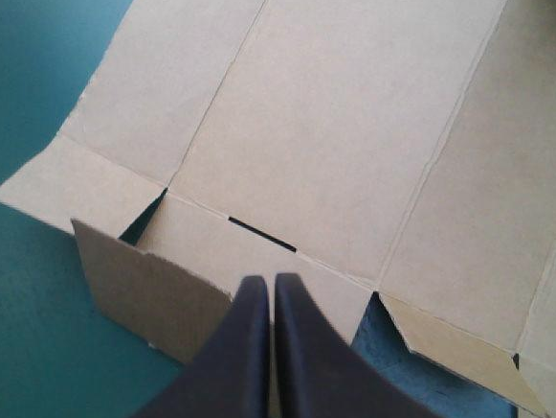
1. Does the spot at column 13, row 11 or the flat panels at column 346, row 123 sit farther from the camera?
the spot at column 13, row 11
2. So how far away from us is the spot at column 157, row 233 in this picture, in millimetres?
368 mm
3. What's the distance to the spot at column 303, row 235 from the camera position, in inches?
14.2 in
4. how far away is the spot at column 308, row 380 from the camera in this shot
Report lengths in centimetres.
7.4 cm
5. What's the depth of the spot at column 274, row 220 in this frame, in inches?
14.3 in
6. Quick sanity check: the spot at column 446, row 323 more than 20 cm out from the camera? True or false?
true
